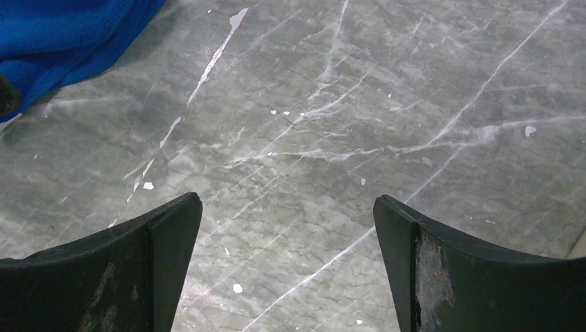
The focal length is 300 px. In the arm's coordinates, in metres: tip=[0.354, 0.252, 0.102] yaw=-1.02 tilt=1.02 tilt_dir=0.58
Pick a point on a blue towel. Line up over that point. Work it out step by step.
Blue towel: pixel (65, 37)
Going straight down, the gripper lands at: (297, 205)
Offset right in the picture ≈ -0.185 m
Offset up in the picture ≈ 0.134 m
Picture right, in the arm's axes = (cos(yaw), sin(yaw)) = (cos(-1.02), sin(-1.02)) = (0.523, -0.852)
Picture up, in the arm's axes = (-sin(yaw), cos(yaw)) = (0.852, 0.523)
Move = offset right × picture right + offset up × picture up = -0.185 × (0.523, -0.852) + 0.134 × (0.852, 0.523) = (0.017, 0.228) m
Target = tip + move = (0.354, 0.252) + (0.017, 0.228) = (0.371, 0.480) m
Distance to move = √(0.017² + 0.228²) = 0.229 m
Lined up already (within 0.02 m)? 0.229 ≥ 0.02, so no
